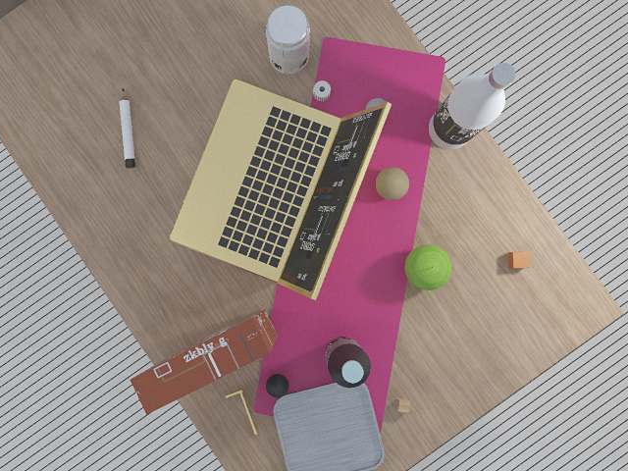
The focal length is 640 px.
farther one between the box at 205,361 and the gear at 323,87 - the gear
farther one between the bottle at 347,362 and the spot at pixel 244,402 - the spot at pixel 244,402
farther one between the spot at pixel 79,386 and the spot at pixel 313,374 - the spot at pixel 79,386
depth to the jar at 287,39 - 101cm
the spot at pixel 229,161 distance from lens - 112cm
